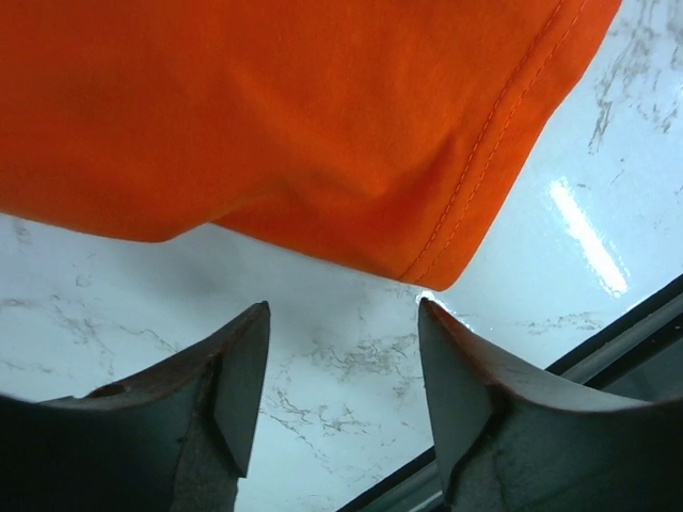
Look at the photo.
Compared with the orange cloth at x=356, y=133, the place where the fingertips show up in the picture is lower.
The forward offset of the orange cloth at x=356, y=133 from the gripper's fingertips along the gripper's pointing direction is 0.034 metres.
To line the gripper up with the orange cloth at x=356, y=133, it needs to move 0.005 metres to the right.
